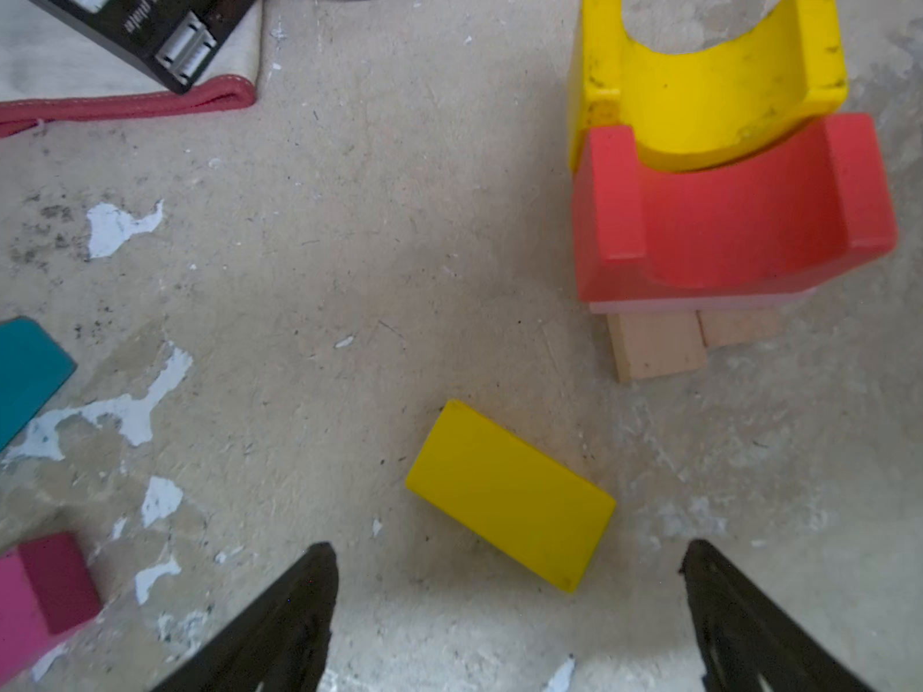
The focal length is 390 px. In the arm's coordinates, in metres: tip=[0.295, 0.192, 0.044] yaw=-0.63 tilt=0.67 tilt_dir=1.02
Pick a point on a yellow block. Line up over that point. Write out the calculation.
Yellow block: at (512, 495)
Where the gripper would land: (508, 541)
Error right in the image ≈ 0.002 m
Error up in the image ≈ 0.013 m
Image right, in the arm's axes = (cos(yaw), sin(yaw)) = (cos(-0.63), sin(-0.63)) = (0.808, -0.589)
Image up, in the arm's axes = (-sin(yaw), cos(yaw)) = (0.589, 0.808)
Move = error right * image right + error up * image up = 0.002 * (0.808, -0.589) + 0.013 * (0.589, 0.808) = (0.009, 0.009) m
New position = tip + move = (0.295, 0.192) + (0.009, 0.009) = (0.304, 0.201) m
Length of the move = sqrt(0.009^2 + 0.009^2) = 0.013 m
Lined up already (within 0.02 m)? 0.013 < 0.02, so yes
